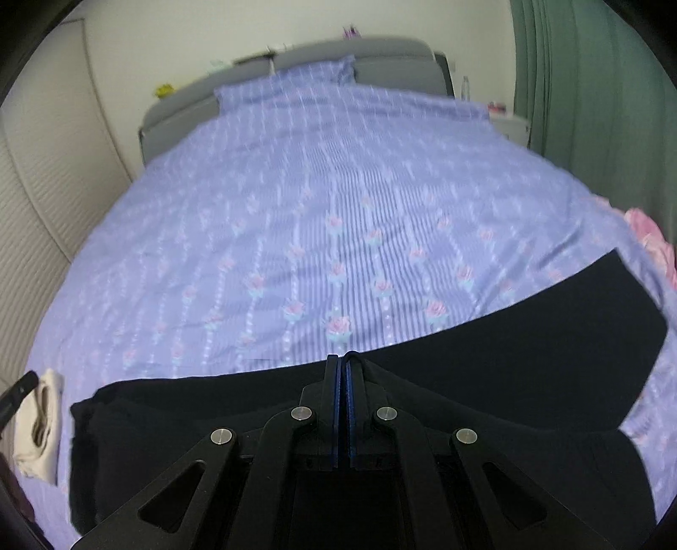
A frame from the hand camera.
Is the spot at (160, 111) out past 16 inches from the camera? Yep.
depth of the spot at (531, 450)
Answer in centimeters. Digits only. 13.5
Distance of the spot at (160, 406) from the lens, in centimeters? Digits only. 20.7
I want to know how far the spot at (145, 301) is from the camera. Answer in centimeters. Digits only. 34.0
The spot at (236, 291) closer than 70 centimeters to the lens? Yep.
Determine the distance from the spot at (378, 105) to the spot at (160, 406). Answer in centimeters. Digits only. 107.9
